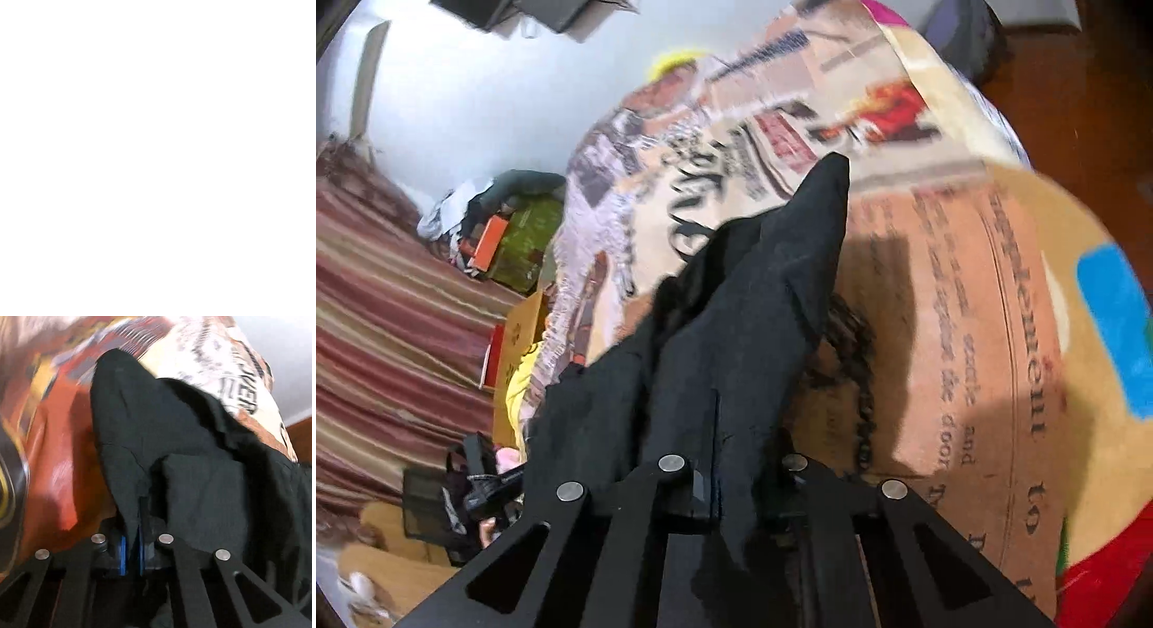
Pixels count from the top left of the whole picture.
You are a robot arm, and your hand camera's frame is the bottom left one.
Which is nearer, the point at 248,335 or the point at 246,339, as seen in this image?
the point at 246,339

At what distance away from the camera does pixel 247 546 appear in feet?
0.490

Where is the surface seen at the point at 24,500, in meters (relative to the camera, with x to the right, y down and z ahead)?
(-0.103, 0.025, 0.116)

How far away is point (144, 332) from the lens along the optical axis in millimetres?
236

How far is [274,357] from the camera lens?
3.671 feet

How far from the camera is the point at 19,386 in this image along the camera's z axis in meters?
0.121

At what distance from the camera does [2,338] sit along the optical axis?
0.075m

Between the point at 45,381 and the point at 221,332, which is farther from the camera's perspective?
the point at 221,332

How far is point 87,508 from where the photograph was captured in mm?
130

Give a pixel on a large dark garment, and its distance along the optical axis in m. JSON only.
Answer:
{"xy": [192, 450], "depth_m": 0.167}

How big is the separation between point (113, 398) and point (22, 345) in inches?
4.65

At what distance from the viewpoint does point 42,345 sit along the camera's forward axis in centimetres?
13.7

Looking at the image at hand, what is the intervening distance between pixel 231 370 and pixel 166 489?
28.8cm

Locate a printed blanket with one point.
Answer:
(222, 334)

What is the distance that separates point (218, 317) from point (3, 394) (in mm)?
635

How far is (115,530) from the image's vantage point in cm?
8.9

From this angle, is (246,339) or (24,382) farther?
(246,339)

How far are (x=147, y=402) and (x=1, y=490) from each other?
0.475 feet

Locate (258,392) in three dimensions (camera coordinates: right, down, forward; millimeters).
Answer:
(208, -148, 295)
